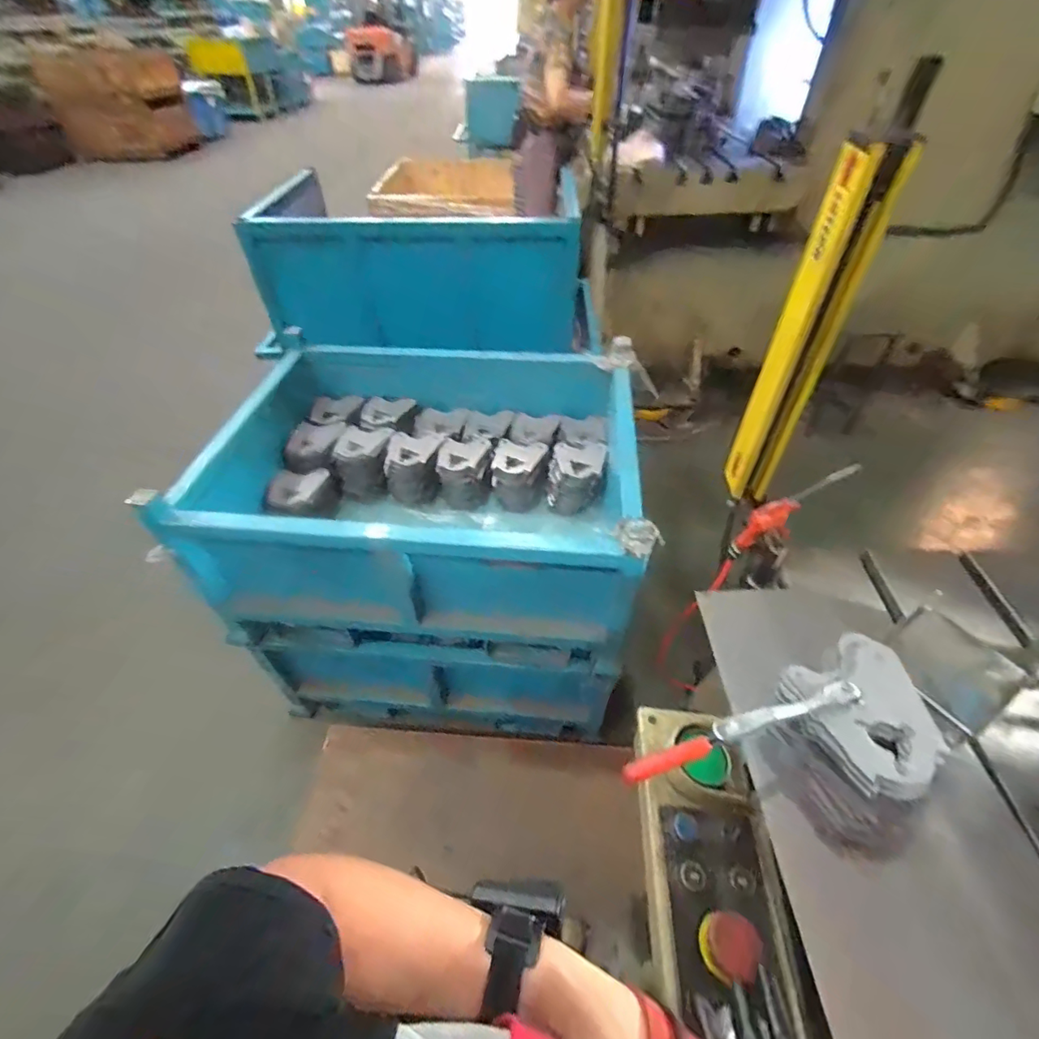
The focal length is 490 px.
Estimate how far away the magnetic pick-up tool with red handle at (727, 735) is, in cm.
48.7
